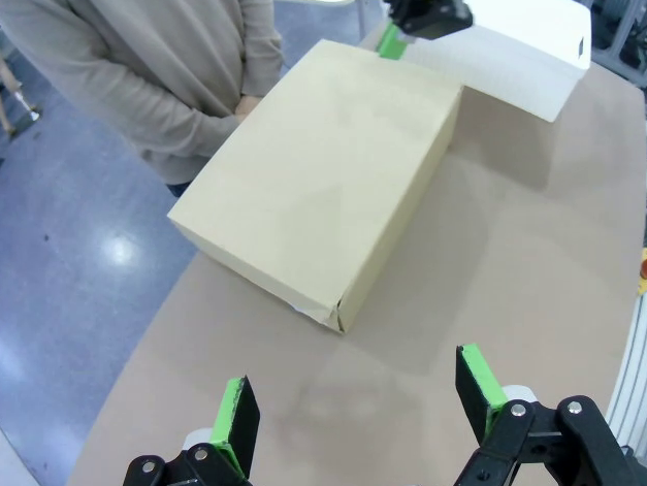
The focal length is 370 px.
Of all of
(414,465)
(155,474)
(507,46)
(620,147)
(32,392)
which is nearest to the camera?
(155,474)

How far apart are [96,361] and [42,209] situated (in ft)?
3.530

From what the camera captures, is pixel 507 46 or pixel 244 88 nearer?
pixel 507 46

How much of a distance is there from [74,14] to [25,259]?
199.6cm

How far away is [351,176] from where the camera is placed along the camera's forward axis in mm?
385

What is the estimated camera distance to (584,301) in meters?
0.416

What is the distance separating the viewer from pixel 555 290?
0.429 meters

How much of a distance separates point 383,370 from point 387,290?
0.099 metres

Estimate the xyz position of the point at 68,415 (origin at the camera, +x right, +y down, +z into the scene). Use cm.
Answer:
(-117.6, 78.4, 130.9)

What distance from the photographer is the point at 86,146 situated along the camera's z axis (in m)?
1.957

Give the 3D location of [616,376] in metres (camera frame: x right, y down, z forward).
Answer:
(0.392, 0.176, 0.368)

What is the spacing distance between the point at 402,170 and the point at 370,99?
110 millimetres

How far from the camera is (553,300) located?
424 millimetres

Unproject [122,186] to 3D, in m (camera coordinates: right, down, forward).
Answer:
(-1.058, -0.303, 1.766)

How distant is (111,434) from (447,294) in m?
0.485

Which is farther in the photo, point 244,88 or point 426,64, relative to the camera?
point 244,88

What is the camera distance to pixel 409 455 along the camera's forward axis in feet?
1.220

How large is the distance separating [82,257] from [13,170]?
4.088ft

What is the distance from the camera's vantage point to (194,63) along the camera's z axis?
1.707ft

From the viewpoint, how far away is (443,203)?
496mm

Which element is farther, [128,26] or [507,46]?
[507,46]

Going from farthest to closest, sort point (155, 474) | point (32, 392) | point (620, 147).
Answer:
point (32, 392) → point (620, 147) → point (155, 474)

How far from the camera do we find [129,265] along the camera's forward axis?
1.574 m
